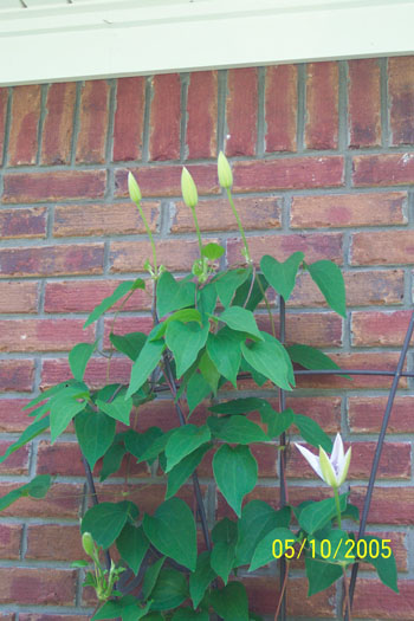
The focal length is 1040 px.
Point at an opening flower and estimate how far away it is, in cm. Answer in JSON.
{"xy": [329, 464], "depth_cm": 143.7}
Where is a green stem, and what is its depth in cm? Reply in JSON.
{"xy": [239, 225], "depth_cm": 158.7}
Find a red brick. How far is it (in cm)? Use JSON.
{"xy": [349, 209], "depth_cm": 193.3}
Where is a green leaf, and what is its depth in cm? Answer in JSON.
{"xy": [234, 473], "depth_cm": 152.4}
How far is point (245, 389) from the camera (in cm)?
188.2
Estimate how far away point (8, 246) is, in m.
2.05
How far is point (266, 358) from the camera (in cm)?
148.2
